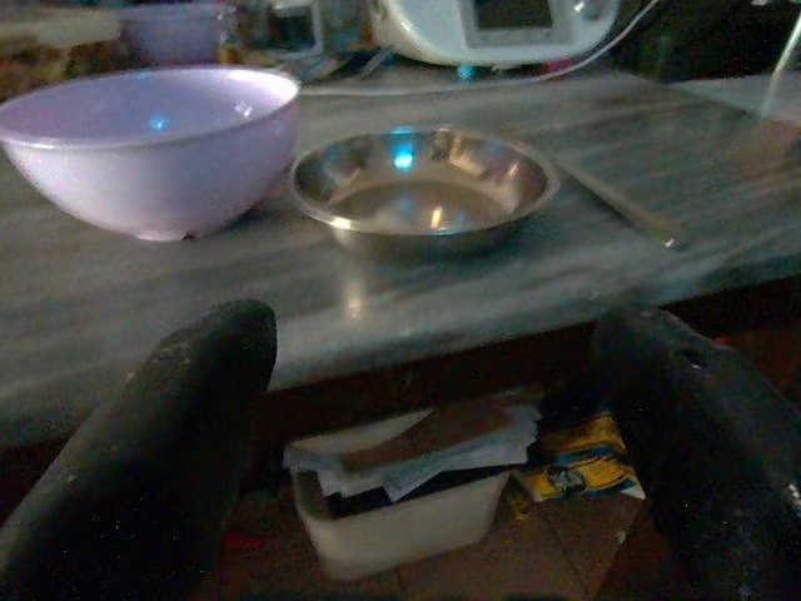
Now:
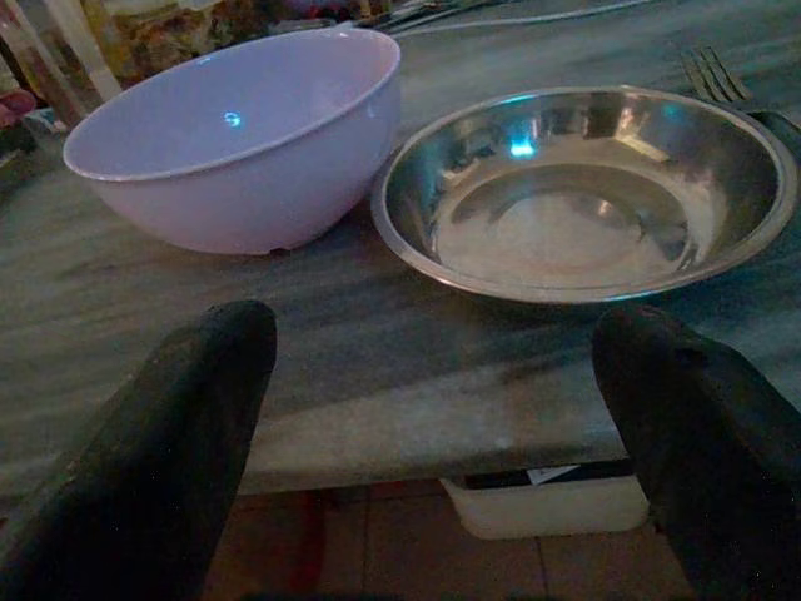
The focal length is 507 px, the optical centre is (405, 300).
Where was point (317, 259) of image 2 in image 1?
[228, 242]
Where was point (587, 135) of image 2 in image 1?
[432, 158]
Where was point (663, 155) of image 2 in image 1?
[480, 171]
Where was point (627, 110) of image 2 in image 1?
[454, 142]
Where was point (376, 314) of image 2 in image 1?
[290, 272]
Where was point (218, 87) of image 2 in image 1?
[118, 108]
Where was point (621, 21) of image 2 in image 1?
[438, 100]
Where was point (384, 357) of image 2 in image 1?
[304, 296]
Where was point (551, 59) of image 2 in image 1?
[390, 120]
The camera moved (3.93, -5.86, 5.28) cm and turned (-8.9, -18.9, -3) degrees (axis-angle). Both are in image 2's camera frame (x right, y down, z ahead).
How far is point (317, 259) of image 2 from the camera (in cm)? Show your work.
Match in image 1: (228, 242)
Lens distortion: small
Without the rotation = (228, 242) rotated by (8.9, 18.9, 3) degrees = (405, 160)
Shift in y = 160 - 259 = -99 px
Pixels from centre = 160 - 300 = -140 px
Depth = (focal length * move down - pixels from centre * move ahead) / shift = (507 * (-5.86) - (-140) * 5.28) / (-99) = (-2971.02 - (-739.2)) / (-99) = -2231.82 / (-99) = 22.5 cm
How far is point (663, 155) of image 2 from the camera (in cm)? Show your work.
Match in image 1: (480, 171)
Lens distortion: small
Without the rotation = (480, 171) rotated by (8.9, 18.9, 3) degrees = (688, 71)
Shift in y = 71 - 155 = -84 px
Pixels from centre = 71 - 300 = -229 px
Depth = (focal length * move down - pixels from centre * move ahead) / shift = (507 * (-5.86) - (-229) * 5.28) / (-84) = (-2971.02 - (-1209.12)) / (-84) = -1761.9 / (-84) = 21.0 cm
